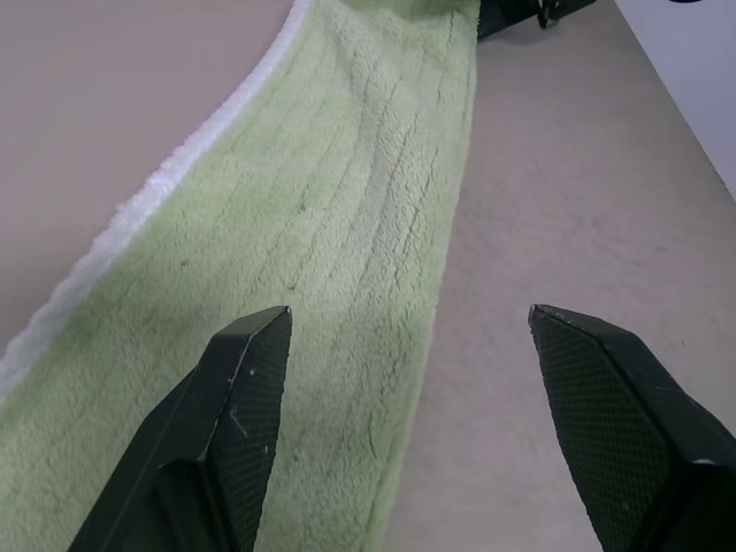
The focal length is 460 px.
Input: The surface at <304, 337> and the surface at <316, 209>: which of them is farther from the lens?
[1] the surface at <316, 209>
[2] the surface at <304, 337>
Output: 1
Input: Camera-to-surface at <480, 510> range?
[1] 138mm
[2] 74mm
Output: 1
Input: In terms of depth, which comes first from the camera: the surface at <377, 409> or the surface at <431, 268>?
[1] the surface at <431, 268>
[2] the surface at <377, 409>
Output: 2
